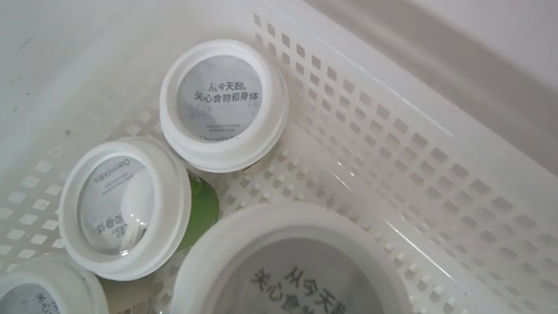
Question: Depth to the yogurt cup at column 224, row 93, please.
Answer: Around 18.6 centimeters.

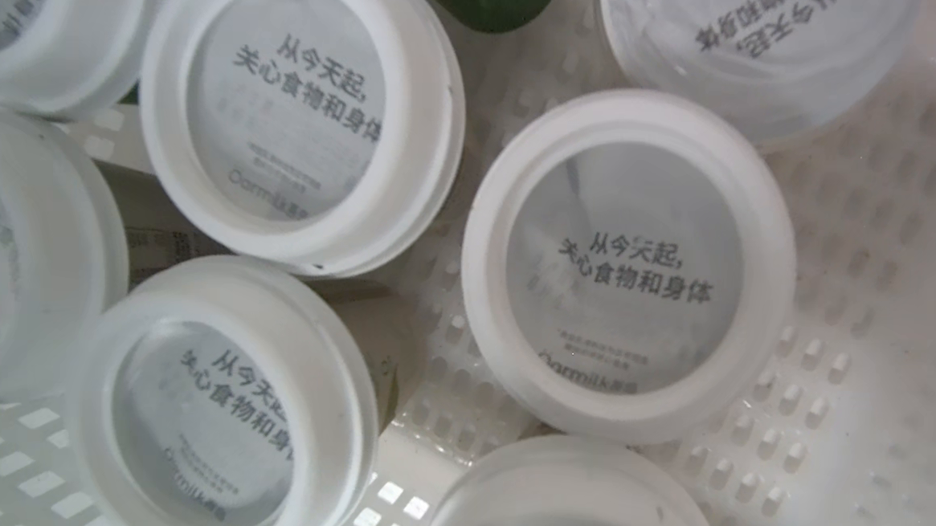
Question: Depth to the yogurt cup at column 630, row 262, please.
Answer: Around 11.9 centimeters.

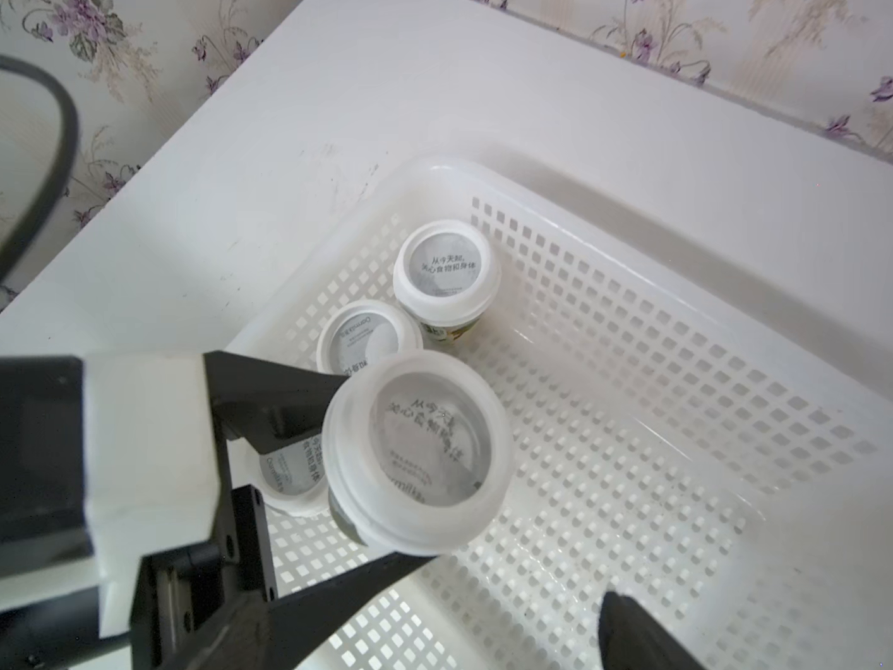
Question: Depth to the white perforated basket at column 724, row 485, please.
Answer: Around 28.5 centimeters.

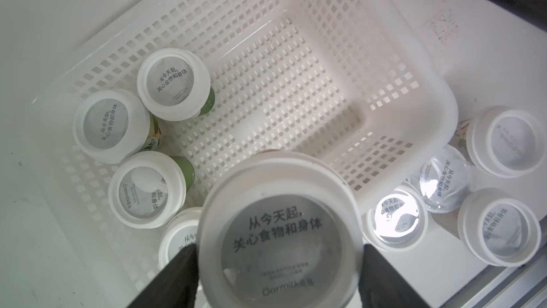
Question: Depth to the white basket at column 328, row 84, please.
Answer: Around 30.7 centimeters.

